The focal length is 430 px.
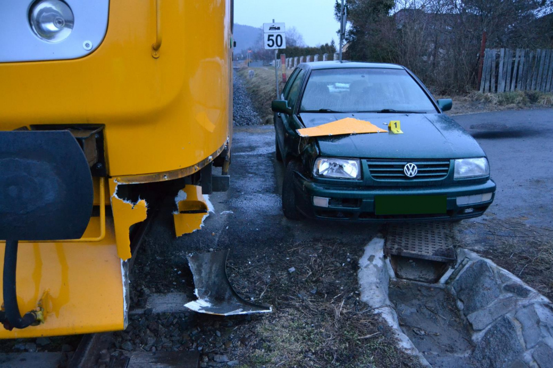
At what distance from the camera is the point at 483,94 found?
13.2 meters

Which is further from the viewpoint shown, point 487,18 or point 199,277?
point 487,18

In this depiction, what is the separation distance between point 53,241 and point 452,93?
14465 mm

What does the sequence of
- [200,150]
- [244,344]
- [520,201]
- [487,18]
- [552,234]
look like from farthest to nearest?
[487,18], [520,201], [552,234], [244,344], [200,150]

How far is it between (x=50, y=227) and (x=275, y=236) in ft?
8.88

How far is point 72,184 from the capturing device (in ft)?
5.61

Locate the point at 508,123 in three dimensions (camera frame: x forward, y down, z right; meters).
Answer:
(9.84, -1.36, 5.26)

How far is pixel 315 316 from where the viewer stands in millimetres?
2998

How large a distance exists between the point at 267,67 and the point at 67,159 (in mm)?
44413

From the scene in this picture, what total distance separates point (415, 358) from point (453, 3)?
16.3m

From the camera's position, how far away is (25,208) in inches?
66.0

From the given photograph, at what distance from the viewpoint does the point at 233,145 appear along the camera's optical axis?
866 centimetres

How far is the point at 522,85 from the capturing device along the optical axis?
13.6m

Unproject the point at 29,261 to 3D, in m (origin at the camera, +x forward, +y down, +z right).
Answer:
(2.31, 0.41, -1.31)

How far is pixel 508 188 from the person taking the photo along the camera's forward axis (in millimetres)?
5457

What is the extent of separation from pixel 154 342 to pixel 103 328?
22.9 inches

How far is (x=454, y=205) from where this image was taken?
12.1 feet

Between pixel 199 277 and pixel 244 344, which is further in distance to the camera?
pixel 199 277

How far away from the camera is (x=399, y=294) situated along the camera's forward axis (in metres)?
3.63

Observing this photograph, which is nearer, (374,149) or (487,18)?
(374,149)

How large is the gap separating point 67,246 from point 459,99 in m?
13.4

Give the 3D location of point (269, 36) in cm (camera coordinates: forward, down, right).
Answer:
(1234, -420, -19)

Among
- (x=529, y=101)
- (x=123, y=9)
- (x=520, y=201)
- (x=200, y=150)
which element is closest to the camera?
(x=123, y=9)
